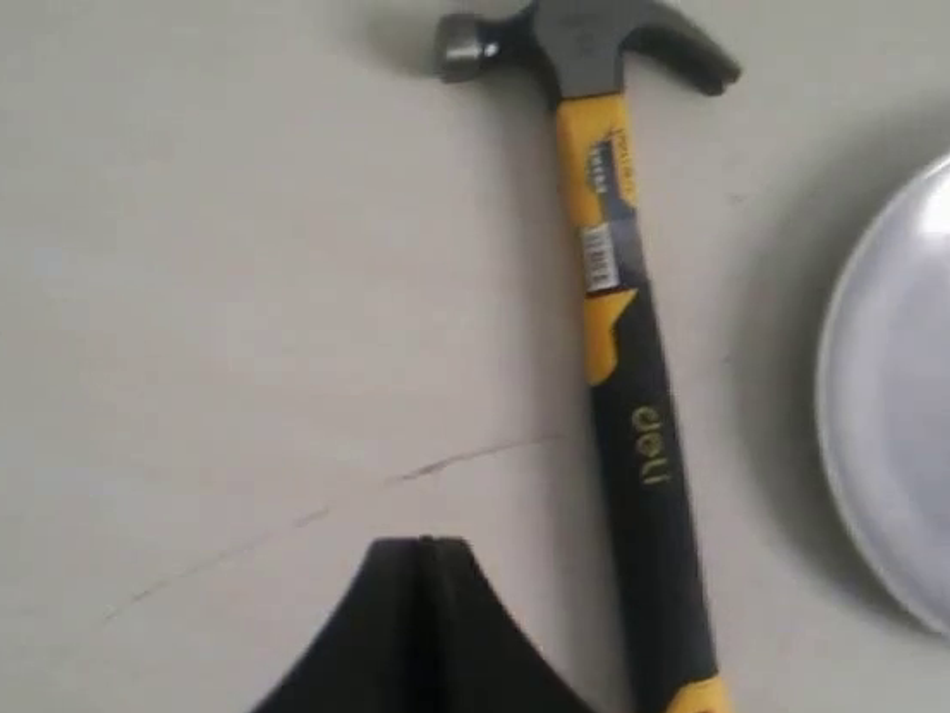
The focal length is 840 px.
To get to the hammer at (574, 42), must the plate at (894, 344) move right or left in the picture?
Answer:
left
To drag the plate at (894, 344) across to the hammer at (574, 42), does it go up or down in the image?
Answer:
up
